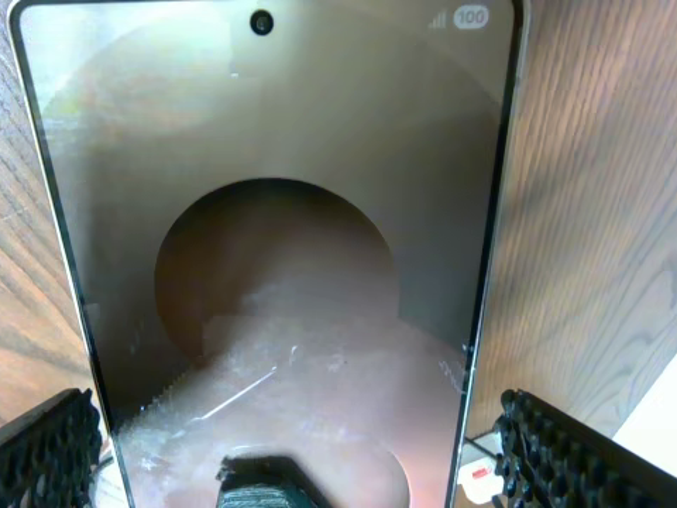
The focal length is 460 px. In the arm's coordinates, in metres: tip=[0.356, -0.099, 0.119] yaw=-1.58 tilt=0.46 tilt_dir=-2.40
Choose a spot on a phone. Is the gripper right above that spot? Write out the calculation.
Phone: at (270, 133)
Going straight down, the gripper lands at: (202, 119)
Gap right in the image ≈ -0.001 m
Gap up in the image ≈ 0.058 m, after correcting for the viewing angle (in raw pixels, the point is below the landing spot)
Image right, in the arm's axes = (cos(yaw), sin(yaw)) = (cos(-1.58), sin(-1.58)) = (-0.009, -1.000)
Image up, in the arm's axes = (-sin(yaw), cos(yaw)) = (1.000, -0.009)
Move = gap right × image right + gap up × image up = -0.001 × (-0.009, -1.000) + 0.058 × (1.000, -0.009) = (0.058, 0.000) m
New position = tip + move = (0.356, -0.099) + (0.058, 0.000) = (0.414, -0.099) m
Length of the move = √(0.058² + 0.000²) = 0.058 m
Lined up (within 0.02 m)? 0.058 ≥ 0.02, so no
